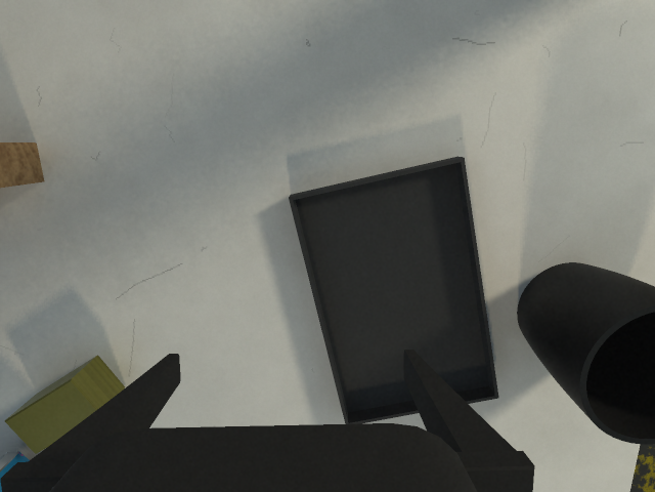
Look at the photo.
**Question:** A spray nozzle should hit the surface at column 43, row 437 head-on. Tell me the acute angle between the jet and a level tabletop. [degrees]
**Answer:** 90

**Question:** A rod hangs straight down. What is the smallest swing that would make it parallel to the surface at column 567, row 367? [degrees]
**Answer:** 1

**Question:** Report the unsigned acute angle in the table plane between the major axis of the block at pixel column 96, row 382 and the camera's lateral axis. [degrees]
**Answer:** 33

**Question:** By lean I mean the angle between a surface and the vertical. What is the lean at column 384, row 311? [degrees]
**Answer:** 90

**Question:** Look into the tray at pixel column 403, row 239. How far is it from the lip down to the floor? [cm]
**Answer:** 1.1

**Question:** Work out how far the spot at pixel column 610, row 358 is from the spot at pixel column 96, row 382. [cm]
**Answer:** 31.0

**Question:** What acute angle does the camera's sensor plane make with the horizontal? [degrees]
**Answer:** 14

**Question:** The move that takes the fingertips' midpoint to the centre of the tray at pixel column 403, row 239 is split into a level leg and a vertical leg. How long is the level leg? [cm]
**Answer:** 5.6

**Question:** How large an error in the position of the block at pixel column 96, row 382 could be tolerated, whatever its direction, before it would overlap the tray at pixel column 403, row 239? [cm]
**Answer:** 13.8

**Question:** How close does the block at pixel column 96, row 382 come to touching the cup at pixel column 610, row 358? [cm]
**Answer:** 25.4

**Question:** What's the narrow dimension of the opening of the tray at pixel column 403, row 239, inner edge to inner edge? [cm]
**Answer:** 9.4

